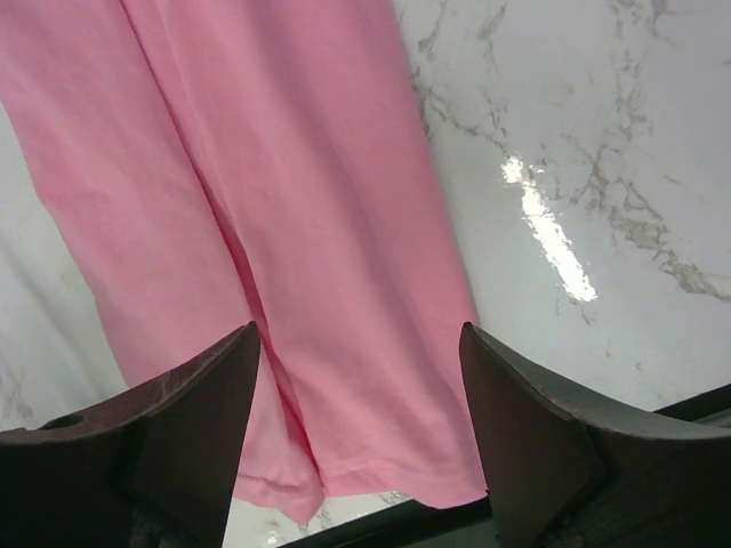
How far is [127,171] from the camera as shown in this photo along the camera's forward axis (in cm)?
25.4

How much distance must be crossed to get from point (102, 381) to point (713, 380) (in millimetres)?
356

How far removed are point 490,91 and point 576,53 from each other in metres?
0.038

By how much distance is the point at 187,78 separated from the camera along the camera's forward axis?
233 millimetres

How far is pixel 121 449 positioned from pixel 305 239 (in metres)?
0.181

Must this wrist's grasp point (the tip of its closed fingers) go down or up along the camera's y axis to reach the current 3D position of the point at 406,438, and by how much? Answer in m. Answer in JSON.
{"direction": "down", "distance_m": 0.074}

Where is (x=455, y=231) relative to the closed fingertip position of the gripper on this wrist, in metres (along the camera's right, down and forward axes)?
(0.048, -0.043, 0.074)

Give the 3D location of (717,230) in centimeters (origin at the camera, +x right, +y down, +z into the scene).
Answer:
(15.9, -2.0, 19.7)

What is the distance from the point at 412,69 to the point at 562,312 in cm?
13.9

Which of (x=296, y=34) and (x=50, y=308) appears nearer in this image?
(x=296, y=34)

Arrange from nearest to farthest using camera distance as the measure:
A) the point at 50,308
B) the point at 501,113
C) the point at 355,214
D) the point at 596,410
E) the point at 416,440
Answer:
1. the point at 596,410
2. the point at 501,113
3. the point at 355,214
4. the point at 416,440
5. the point at 50,308

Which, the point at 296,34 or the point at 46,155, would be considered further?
the point at 46,155

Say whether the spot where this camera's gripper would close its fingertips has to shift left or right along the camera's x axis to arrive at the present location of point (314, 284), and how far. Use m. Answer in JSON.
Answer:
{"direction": "left", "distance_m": 0.025}

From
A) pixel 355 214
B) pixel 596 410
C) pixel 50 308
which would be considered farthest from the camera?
pixel 50 308

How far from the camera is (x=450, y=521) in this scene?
0.266 metres

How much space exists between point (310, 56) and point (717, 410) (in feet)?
0.870

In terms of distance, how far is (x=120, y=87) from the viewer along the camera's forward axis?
24.3 cm

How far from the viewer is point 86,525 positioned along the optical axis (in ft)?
0.201

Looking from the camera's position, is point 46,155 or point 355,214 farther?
point 46,155

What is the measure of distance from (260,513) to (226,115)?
0.251 m

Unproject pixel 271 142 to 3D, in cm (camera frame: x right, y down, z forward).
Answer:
(-4.8, -6.9, 23.2)

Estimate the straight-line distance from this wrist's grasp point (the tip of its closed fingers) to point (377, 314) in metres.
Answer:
0.094

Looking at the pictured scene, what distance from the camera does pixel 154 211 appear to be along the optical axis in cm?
25.6

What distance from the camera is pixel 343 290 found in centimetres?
24.4

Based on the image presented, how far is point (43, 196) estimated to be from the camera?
0.271 m

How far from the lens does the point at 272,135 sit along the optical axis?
0.759 ft

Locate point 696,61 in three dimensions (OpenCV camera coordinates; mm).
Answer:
(139, -89, 184)
